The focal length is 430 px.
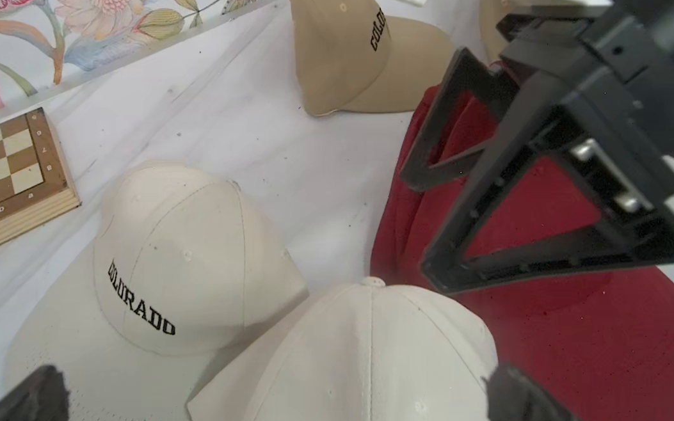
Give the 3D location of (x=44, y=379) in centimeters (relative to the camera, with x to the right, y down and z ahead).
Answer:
(-6.1, 3.3, 8.8)

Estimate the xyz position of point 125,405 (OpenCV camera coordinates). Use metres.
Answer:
(-0.152, 0.129, 0.310)

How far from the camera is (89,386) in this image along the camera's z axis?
31.5 cm

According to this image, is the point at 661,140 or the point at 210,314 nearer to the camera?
the point at 661,140

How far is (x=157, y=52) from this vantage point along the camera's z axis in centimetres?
51.0

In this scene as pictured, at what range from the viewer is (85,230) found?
37.9cm

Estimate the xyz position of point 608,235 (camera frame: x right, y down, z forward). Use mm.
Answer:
(85, 6, 153)

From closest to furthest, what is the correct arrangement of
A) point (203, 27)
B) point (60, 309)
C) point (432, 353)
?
point (432, 353) → point (60, 309) → point (203, 27)

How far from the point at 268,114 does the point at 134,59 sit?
0.697 feet

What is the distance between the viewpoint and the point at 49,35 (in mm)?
456

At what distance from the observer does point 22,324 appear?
0.33m

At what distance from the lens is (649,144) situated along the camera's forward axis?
136 millimetres

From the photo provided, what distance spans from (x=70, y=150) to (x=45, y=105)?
0.09 metres

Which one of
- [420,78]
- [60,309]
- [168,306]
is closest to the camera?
[168,306]

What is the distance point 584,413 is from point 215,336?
24.9cm

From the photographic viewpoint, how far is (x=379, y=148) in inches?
17.77

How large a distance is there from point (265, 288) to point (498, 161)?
0.584ft

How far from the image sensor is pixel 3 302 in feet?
1.11

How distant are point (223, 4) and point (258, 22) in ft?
0.25

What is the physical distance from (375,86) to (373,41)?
4.5 cm

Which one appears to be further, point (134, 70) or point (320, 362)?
point (134, 70)

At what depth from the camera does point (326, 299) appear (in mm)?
256

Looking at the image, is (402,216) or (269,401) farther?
(402,216)
